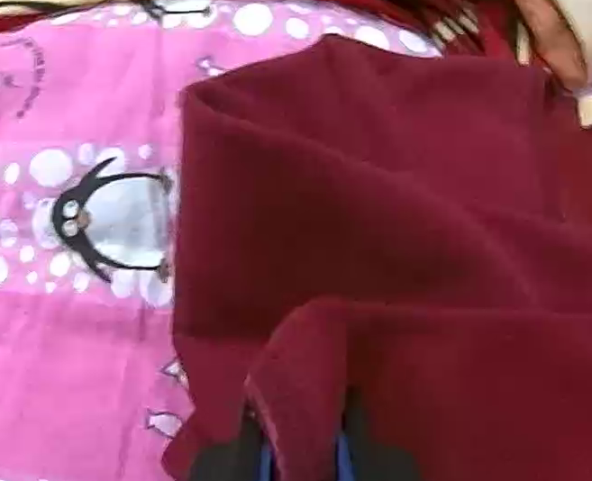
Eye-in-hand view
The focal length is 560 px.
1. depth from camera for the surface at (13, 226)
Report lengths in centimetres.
Approximately 20.9 cm.
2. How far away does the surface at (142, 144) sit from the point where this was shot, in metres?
The surface at (142, 144) sits about 0.219 m away.
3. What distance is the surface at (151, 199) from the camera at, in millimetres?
Around 214 mm.
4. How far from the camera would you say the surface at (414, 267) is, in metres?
Roughly 0.180 m from the viewpoint.
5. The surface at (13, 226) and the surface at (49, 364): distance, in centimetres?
6.1 cm
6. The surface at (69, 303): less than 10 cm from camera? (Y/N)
N
